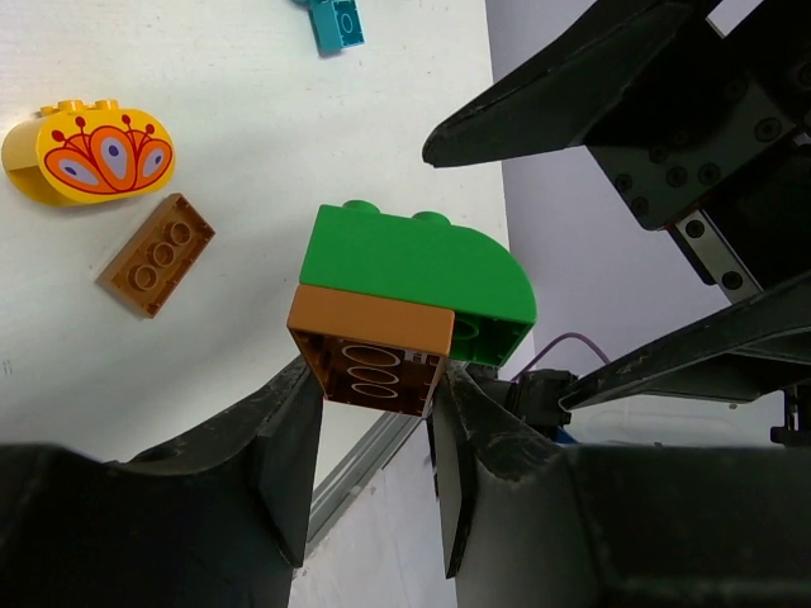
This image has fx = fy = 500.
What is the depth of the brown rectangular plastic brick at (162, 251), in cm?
27.6
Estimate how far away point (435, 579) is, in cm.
60.9
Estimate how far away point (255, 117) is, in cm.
32.7
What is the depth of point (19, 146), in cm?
20.1
